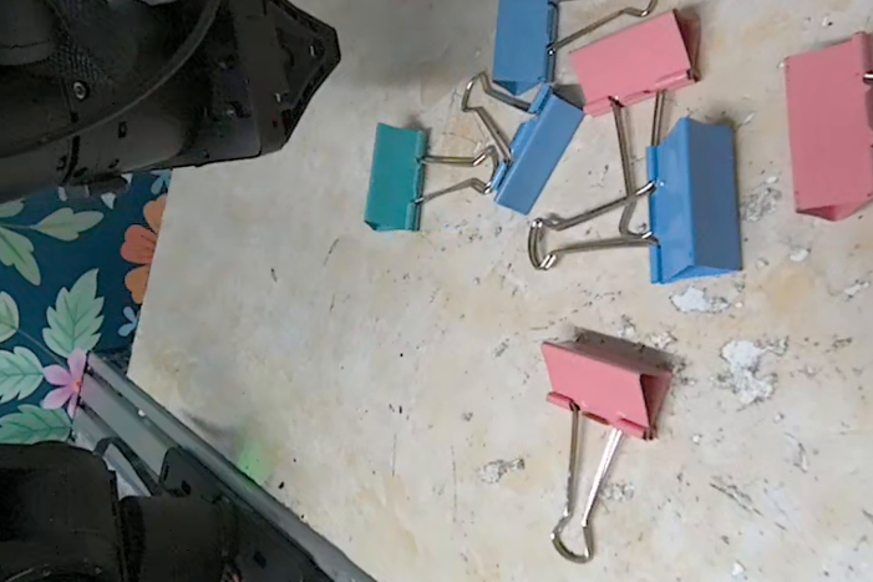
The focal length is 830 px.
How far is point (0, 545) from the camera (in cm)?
40.8
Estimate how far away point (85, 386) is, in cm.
78.4
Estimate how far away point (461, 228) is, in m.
0.409
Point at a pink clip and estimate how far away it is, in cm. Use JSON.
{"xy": [633, 67], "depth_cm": 33.0}
